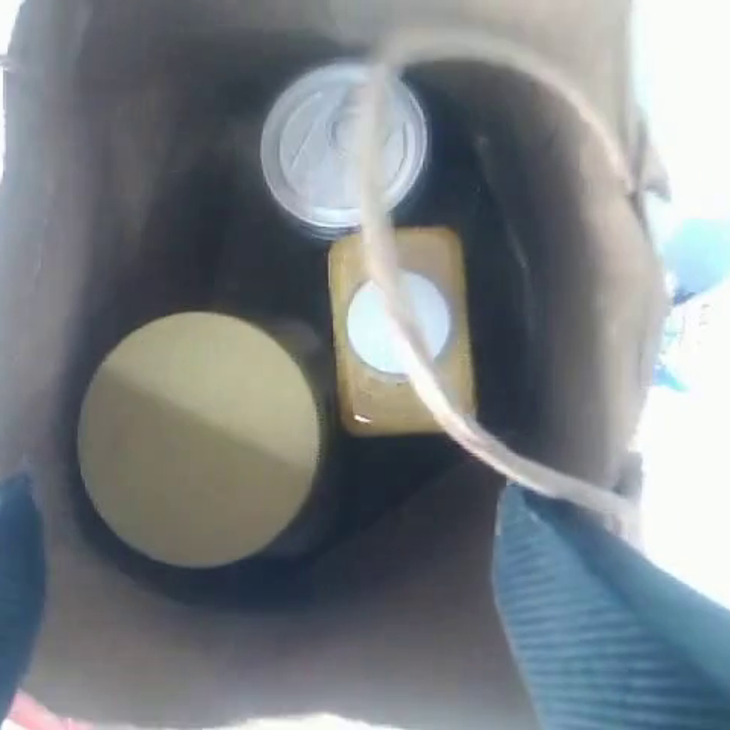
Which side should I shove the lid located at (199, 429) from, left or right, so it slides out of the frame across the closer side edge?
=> right
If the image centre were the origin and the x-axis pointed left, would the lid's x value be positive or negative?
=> positive
